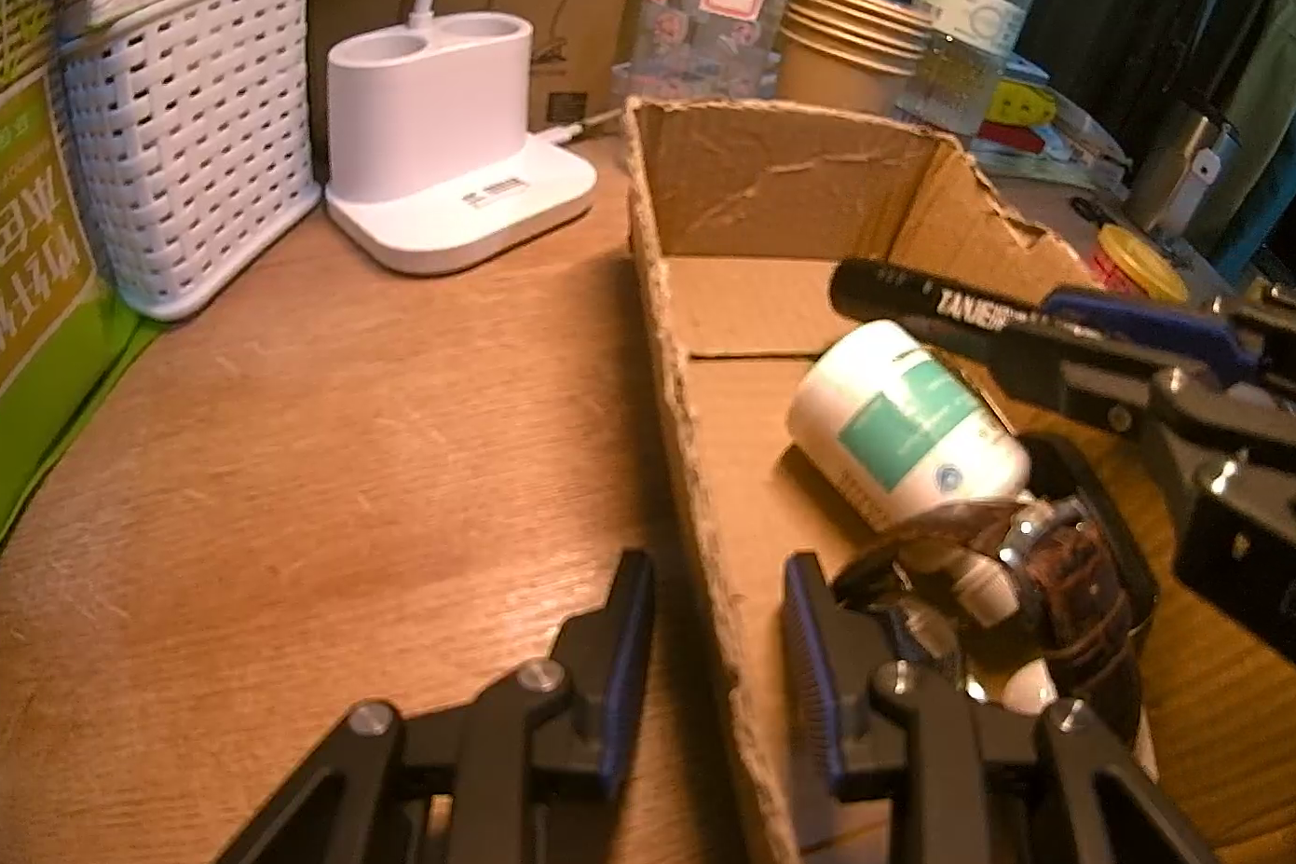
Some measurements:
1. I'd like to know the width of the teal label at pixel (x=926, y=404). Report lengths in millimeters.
around 17 mm
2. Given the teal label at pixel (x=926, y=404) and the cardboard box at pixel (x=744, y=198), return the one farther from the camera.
the cardboard box
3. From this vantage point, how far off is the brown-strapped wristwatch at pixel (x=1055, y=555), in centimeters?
around 8 cm
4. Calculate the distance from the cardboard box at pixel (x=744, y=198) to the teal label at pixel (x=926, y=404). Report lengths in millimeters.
around 114 mm
